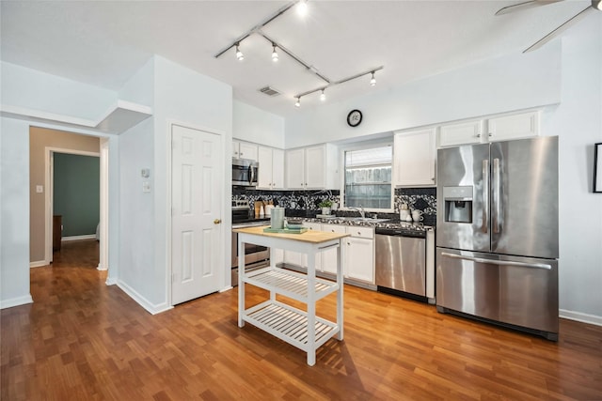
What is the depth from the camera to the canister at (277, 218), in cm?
237.7
